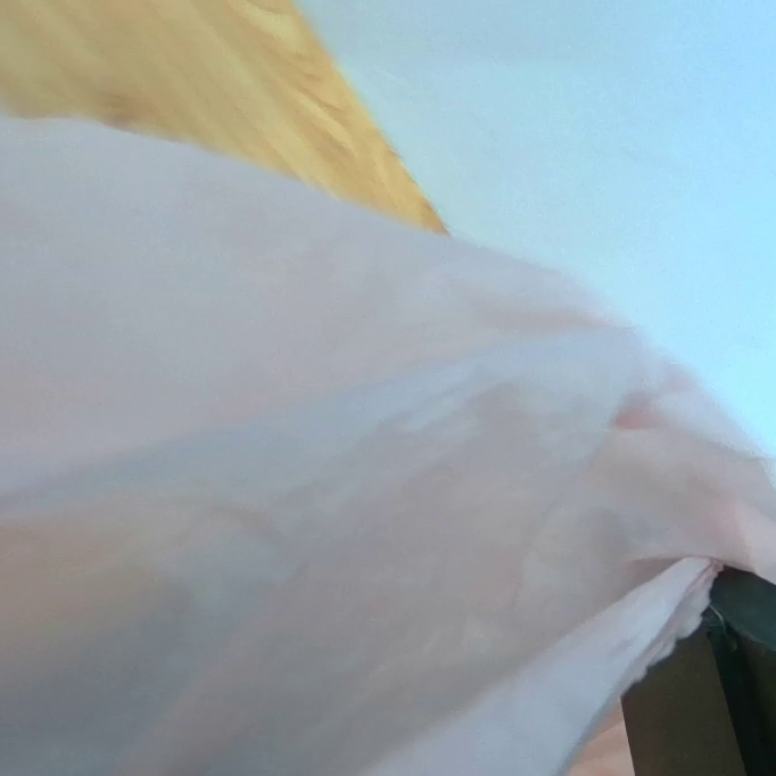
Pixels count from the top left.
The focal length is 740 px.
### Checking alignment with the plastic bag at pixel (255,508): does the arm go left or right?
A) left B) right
A

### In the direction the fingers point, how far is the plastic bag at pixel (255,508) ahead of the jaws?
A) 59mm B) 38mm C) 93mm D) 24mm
B

